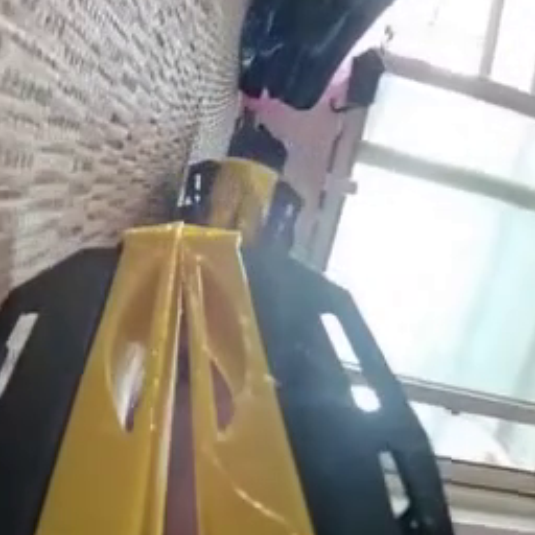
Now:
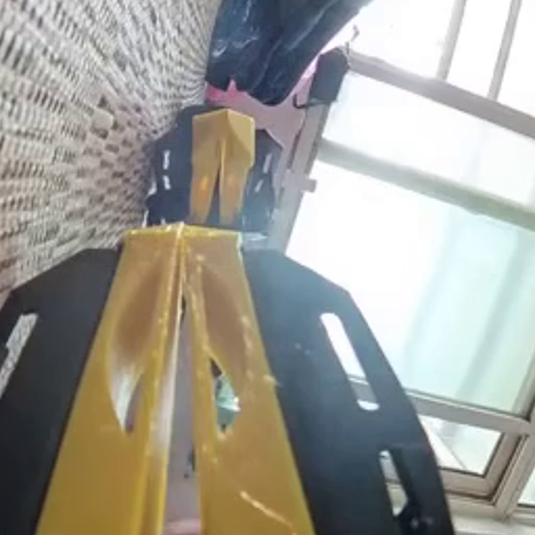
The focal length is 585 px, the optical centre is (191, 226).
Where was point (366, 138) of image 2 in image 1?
[409, 139]
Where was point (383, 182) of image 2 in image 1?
[428, 182]
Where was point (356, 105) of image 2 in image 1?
[396, 106]
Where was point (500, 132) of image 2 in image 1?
out of view
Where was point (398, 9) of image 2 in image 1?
[435, 8]
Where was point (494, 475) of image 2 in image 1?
out of view
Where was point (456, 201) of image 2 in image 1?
[499, 196]
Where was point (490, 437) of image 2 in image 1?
out of view
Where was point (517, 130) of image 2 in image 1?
out of view
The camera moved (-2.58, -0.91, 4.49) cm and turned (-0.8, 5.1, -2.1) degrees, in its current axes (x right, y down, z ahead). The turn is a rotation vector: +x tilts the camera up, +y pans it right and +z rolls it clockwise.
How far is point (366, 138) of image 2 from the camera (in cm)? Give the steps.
Match in image 1: (409, 139)
Lens distortion: too large to triangulate
Depth by eye ≈ 219.6 cm
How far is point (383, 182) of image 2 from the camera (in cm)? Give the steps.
Match in image 1: (428, 182)
Lens distortion: too large to triangulate
Depth by eye ≈ 223.1 cm
